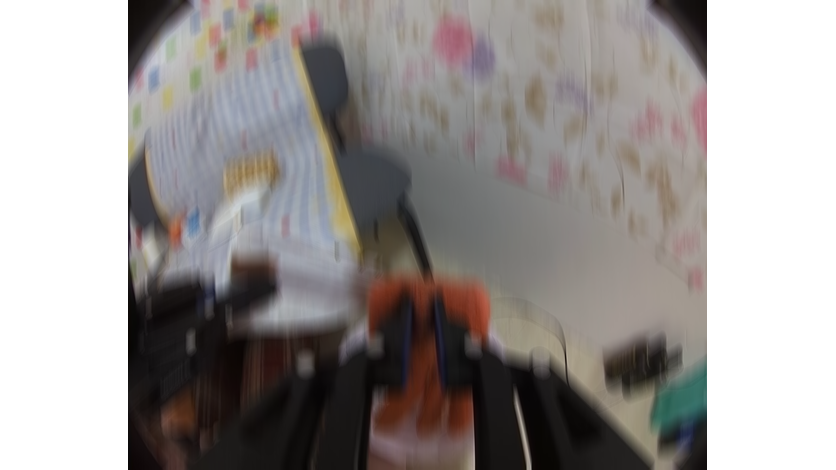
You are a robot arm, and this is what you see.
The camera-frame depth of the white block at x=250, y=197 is 32 cm.
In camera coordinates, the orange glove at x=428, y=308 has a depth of 12 cm.
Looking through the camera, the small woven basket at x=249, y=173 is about 37 cm away.
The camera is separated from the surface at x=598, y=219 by 32 cm.
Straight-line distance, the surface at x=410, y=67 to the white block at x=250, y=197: 44 cm.
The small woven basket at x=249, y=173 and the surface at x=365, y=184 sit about 31 cm from each other.
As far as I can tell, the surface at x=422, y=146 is 55 cm from the camera.
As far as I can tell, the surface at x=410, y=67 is 40 cm from the camera.
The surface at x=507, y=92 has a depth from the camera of 31 cm.
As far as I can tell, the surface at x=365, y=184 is 32 cm from the camera.
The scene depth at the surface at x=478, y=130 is 41 cm.
